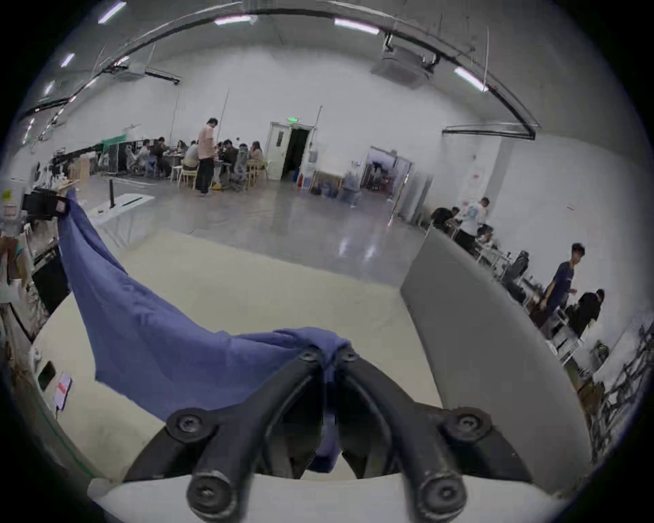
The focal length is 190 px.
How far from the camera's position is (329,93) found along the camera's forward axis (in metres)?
4.774

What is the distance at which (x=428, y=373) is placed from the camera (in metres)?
0.751

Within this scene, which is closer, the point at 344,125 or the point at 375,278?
the point at 375,278

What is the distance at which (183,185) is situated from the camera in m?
3.875

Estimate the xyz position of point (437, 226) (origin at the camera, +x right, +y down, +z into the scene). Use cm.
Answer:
(292.9, -92.5, 457.1)

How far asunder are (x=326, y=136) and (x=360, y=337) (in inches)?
256.08

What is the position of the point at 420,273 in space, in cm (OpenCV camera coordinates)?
(57.8, 7.5, 110.4)

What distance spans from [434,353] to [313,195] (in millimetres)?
5550

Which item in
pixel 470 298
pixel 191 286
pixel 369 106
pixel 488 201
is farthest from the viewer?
pixel 369 106

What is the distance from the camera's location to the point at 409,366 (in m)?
0.776

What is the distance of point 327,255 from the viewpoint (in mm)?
2624

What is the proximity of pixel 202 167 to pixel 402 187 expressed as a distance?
20.646ft

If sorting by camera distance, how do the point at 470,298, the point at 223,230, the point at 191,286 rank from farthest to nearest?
1. the point at 223,230
2. the point at 191,286
3. the point at 470,298

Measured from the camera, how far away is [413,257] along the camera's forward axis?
3.574 meters

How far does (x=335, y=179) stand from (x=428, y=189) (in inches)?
120.26

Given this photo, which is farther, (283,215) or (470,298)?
(283,215)

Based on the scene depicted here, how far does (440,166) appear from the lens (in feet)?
19.317

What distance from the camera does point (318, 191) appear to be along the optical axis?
5973 millimetres

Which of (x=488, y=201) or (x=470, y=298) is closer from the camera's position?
(x=470, y=298)

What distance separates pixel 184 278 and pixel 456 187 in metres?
8.529

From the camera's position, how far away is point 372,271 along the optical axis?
259.3cm

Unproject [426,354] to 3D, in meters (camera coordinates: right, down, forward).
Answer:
(0.514, 0.480, 0.846)

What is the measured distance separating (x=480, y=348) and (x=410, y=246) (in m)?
3.839
